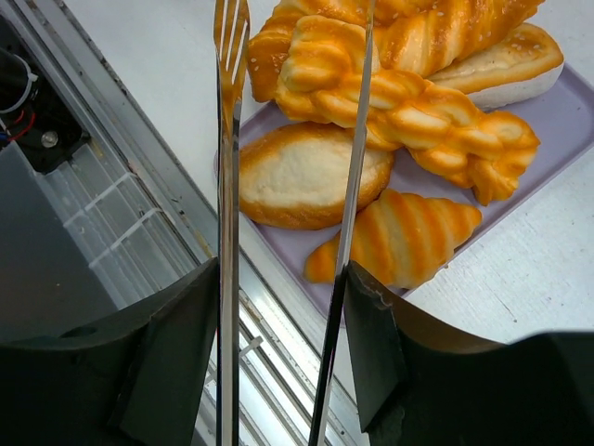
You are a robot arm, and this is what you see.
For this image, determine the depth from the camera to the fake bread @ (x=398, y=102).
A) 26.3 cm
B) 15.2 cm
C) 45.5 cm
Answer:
A)
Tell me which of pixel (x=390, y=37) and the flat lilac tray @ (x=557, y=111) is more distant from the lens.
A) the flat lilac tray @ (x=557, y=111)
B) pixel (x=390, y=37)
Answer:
A)
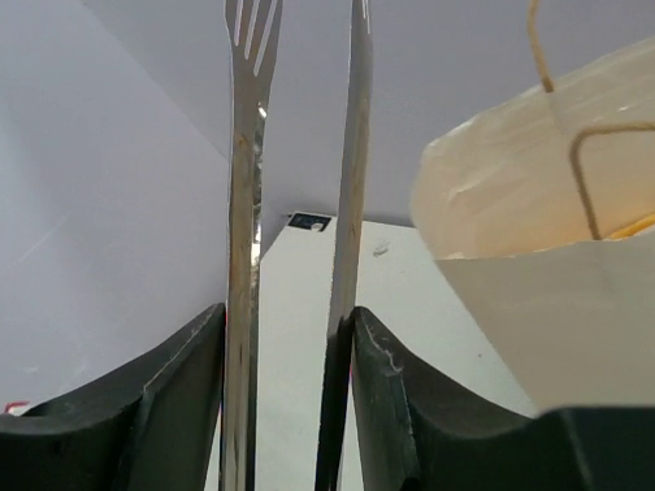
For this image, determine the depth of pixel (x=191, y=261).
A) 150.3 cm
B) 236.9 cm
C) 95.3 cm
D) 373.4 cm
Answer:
C)
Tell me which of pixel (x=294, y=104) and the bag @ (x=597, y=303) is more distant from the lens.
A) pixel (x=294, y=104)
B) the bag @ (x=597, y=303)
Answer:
A)
